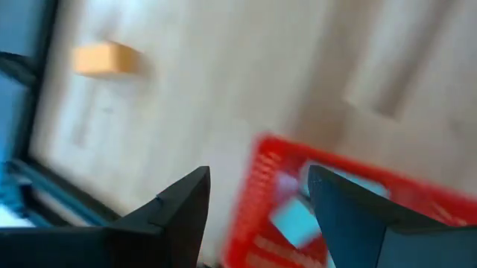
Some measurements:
Q1. In this camera frame, is the red basket at (258, 248) above or below where the gripper is pointing, i.e. should it move up or down? Return JSON.
A1. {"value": "down"}

Q2. What's the forward offset of the red basket at (258, 248) from the fingertips along the tool axis (cm)? Return JSON.
A2. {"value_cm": 7.7}

